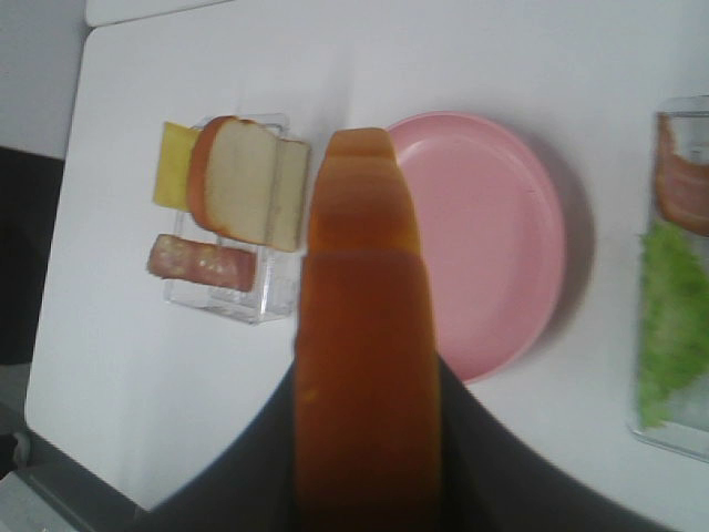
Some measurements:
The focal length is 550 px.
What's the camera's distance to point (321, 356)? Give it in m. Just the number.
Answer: 0.075
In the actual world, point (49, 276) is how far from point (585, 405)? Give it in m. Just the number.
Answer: 0.736
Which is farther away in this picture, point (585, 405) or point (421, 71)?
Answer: point (421, 71)
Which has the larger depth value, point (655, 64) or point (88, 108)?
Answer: point (88, 108)
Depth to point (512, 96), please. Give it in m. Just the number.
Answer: 0.422
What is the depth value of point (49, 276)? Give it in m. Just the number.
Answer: 0.804
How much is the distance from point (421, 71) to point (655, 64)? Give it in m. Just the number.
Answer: 0.176
